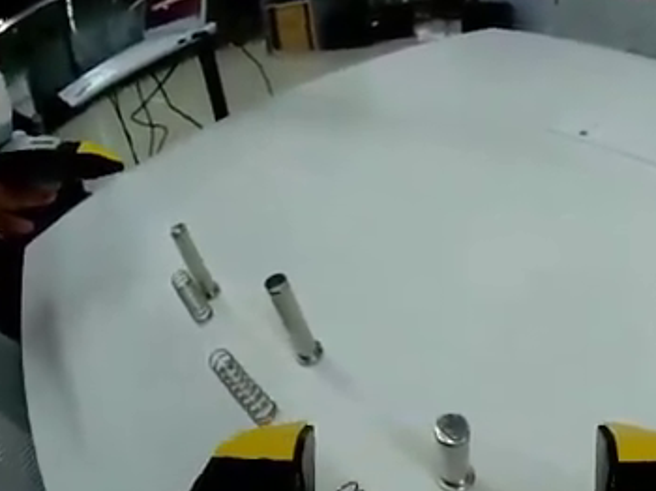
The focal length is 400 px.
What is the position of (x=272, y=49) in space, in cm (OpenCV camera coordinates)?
(-85.8, -251.1, 474.2)

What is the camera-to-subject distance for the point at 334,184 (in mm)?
369

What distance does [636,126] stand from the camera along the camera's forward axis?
36.5 cm

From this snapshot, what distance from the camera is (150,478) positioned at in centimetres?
17.8

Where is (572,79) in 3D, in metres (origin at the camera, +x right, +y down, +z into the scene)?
(0.385, -0.286, 0.525)

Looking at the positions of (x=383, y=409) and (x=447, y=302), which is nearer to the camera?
(x=383, y=409)

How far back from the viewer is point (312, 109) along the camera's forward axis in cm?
56.1

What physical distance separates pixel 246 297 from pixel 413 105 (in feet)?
1.169

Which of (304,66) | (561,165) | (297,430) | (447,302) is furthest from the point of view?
(304,66)

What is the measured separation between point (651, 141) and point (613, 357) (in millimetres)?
330

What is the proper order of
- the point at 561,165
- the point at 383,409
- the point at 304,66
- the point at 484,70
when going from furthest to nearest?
the point at 304,66 > the point at 484,70 > the point at 561,165 > the point at 383,409

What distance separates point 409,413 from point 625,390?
112 mm

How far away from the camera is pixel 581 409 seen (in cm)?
15.0

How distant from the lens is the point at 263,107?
63.0 centimetres

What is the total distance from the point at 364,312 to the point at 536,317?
10.3 cm

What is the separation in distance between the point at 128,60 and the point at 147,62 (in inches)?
3.94

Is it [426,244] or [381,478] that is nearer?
[381,478]

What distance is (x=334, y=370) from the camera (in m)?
0.210

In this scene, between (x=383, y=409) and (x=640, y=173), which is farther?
(x=640, y=173)

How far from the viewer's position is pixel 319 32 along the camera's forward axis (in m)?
4.607

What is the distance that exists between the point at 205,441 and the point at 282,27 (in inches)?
208.53

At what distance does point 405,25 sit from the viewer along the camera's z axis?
15.426ft

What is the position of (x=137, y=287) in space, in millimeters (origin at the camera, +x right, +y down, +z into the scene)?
(-168, 33, 315)
